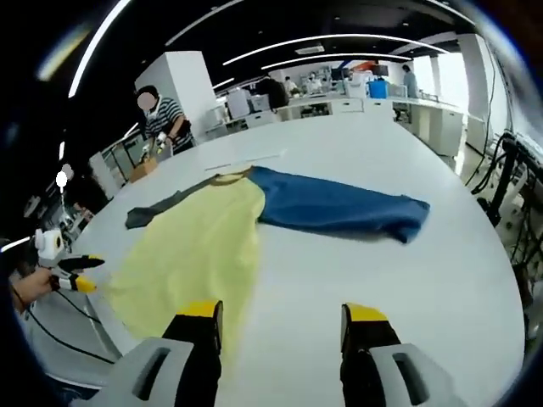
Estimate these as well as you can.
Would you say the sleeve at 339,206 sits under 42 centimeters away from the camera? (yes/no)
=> yes
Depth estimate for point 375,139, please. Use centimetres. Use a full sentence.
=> The range from the camera to point 375,139 is 45.2 centimeters.
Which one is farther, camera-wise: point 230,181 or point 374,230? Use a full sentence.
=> Comparing point 374,230 and point 230,181, the more distant object is point 230,181.
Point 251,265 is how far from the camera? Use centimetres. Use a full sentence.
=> The camera sees point 251,265 at a depth of 21.5 centimeters.
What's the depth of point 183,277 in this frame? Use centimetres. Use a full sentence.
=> Point 183,277 sits 22.2 centimeters from the camera.
